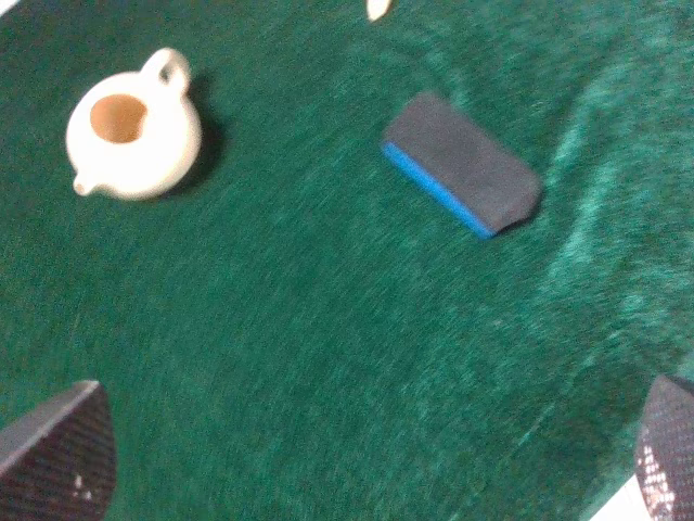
Would the cream teapot at pixel (133, 131) be more than 260 mm from the camera in this shot? Yes or no?
yes
Which one is more distant from the lens: the surface at (412, 280) or the surface at (71, 21)? Use a full sentence.
Of the surface at (412, 280) and the surface at (71, 21), the more remote from the camera is the surface at (71, 21).
the depth at the surface at (457, 16)? Use a full sentence.
Looking through the camera, the surface at (457, 16) is about 536 mm away.
